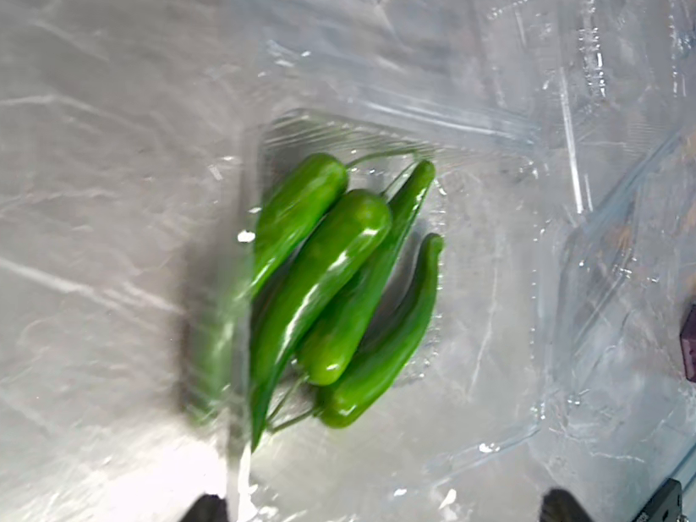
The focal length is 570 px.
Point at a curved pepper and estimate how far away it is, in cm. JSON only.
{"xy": [353, 228], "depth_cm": 21.8}
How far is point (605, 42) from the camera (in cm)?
44.0
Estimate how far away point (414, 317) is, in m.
0.262
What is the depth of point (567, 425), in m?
0.403
